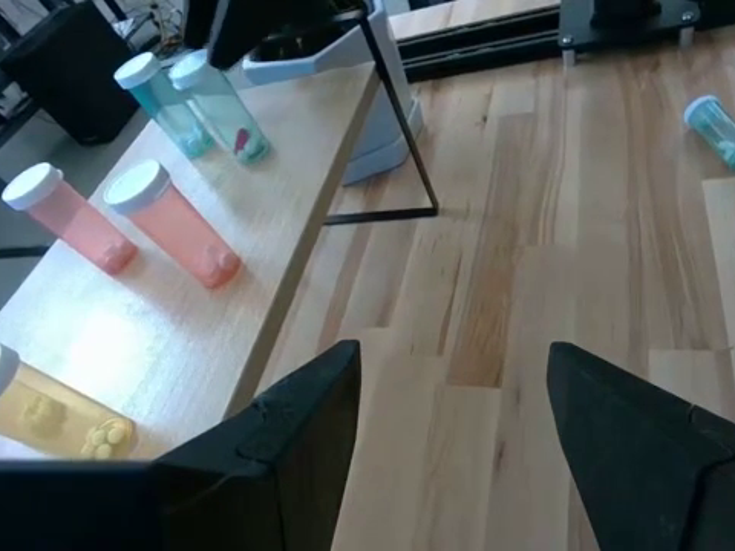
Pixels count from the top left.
- Would the gripper still be short of the pink bottle at pixel x=39, y=193 after advancing 100 millimetres in the direction it points? Write 1 for yes and 0 for no.
= 1
- vertical distance from gripper axis to the pink bottle at pixel x=39, y=193 (tool frame), in mm? Digits only. Positive means down.
= -14
- Should you shift left or right to be lined up with the pink bottle at pixel x=39, y=193?
= left
